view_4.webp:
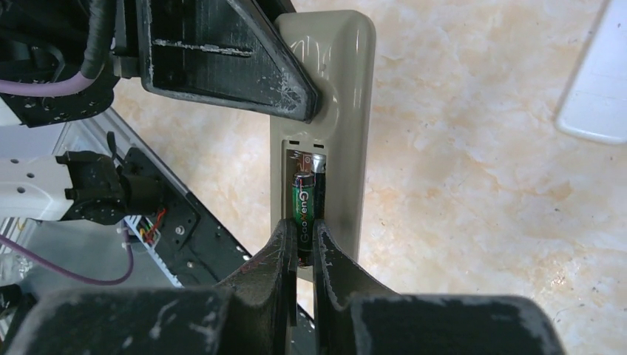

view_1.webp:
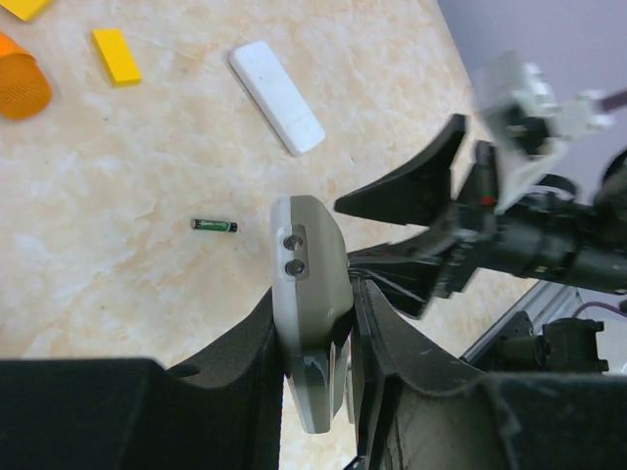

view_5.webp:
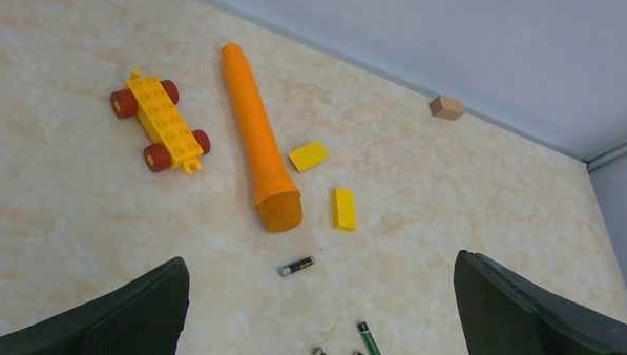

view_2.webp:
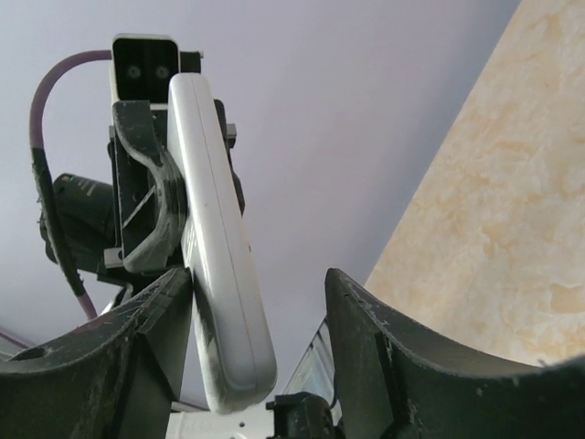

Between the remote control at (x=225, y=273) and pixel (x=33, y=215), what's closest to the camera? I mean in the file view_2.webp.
The remote control at (x=225, y=273)
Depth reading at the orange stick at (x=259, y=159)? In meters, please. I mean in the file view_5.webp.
Around 0.483 m
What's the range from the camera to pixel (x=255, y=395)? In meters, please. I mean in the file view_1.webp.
Around 0.074 m
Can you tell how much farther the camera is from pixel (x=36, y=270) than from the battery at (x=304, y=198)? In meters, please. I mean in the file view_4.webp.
Around 0.516 m
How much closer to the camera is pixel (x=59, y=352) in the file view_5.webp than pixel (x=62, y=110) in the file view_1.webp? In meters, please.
0.283 m
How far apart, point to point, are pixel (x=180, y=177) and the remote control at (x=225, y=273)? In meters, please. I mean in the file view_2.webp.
Around 0.047 m
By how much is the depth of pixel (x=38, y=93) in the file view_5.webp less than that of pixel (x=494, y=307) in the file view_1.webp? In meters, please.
0.213 m
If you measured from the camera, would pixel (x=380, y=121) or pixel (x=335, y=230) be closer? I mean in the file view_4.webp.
Pixel (x=335, y=230)
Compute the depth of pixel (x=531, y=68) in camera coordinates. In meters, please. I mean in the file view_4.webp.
Around 0.307 m
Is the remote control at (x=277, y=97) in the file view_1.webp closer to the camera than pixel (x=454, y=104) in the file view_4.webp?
No
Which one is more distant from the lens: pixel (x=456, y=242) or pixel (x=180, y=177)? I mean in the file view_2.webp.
Pixel (x=456, y=242)
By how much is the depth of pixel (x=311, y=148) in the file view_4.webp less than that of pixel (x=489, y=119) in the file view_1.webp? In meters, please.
0.066 m
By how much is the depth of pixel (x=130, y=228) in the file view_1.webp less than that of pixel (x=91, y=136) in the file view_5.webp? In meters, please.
0.072 m
